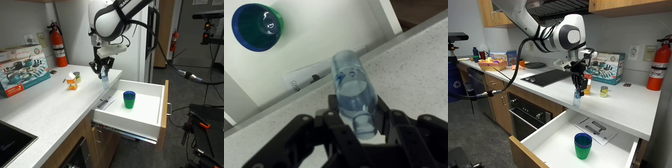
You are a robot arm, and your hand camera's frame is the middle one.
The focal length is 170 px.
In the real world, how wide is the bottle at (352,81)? 3.5 centimeters
